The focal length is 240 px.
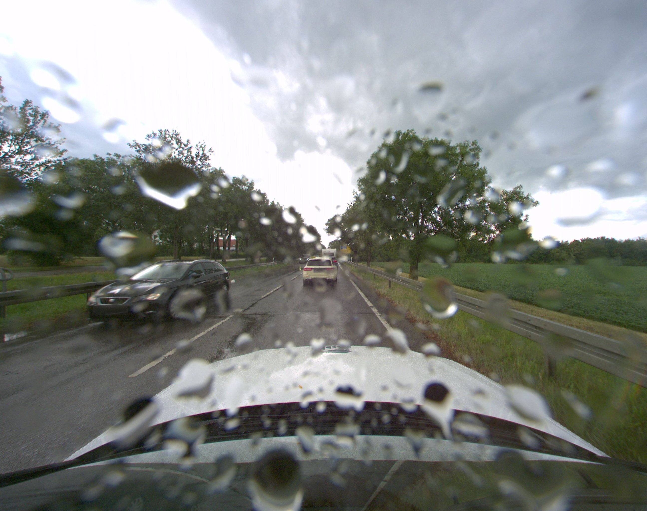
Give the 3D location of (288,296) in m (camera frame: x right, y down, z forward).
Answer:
(-1.54, 1.60, 9.34)

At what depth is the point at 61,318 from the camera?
6000mm

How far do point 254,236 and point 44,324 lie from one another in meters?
35.9

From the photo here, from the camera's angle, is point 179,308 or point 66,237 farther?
point 66,237

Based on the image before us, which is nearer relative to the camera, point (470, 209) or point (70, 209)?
point (470, 209)

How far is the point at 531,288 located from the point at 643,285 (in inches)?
459

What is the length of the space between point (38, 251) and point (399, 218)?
30397 millimetres

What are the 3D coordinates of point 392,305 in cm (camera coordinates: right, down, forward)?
(194, 153, 725)

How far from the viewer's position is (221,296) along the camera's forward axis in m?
8.43

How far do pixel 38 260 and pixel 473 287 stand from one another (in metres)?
37.8

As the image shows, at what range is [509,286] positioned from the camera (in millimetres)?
19714

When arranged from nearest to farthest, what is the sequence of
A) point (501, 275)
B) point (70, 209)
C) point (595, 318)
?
point (595, 318)
point (70, 209)
point (501, 275)

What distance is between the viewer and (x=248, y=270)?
24.7 metres

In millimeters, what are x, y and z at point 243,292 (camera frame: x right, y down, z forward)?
(-3594, 1608, 10261)

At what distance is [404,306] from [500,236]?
10045mm

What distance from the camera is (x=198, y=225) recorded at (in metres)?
24.9

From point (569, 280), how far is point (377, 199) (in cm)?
2745

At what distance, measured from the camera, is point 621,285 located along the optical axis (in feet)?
69.3

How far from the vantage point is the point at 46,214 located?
859 inches

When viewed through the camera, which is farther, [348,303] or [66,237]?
[66,237]

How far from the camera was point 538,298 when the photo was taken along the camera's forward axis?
1445 cm

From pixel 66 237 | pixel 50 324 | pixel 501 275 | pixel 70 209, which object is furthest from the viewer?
pixel 501 275

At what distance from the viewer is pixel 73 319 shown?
20.3 feet
